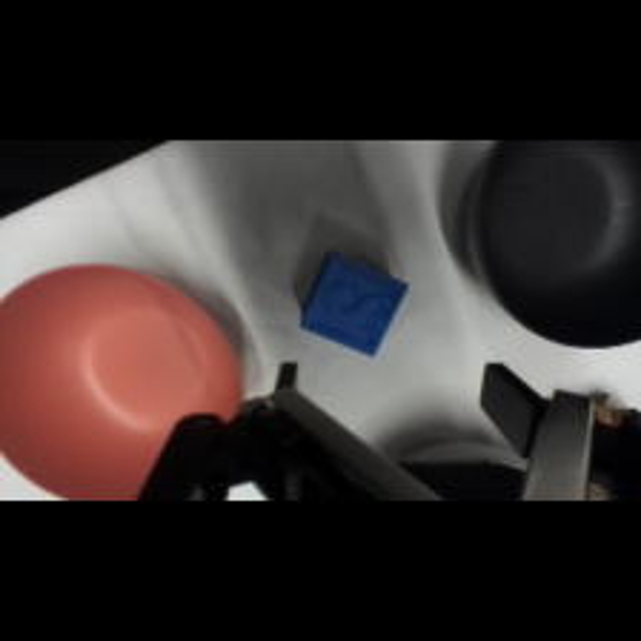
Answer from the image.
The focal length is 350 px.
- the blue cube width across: 6 centimeters.
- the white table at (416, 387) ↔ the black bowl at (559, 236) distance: 16 centimeters.
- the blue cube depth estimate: 23 centimeters.
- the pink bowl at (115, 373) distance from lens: 28 centimeters.
